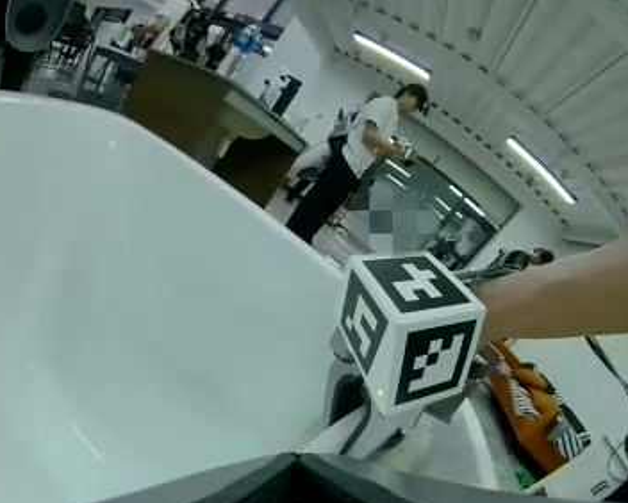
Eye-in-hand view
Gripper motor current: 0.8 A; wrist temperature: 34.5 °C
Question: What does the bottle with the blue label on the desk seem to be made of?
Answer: Clear plastic

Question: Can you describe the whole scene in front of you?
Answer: A large, glossy white basin fills much of the view, and a white cube with black square marker patterns sits beside it, with someone's bare arm reaching in behind the cube. Beyond that is a bright room with long ceiling lights, where a person in a white top and dark trousers stands near a brown desk with bottles on it. The view is tilted, and another person and an orange item with striped parts can be seen off to the right.

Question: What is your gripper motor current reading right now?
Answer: 0.8 A

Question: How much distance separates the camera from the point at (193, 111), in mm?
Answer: It's 844 mm away.

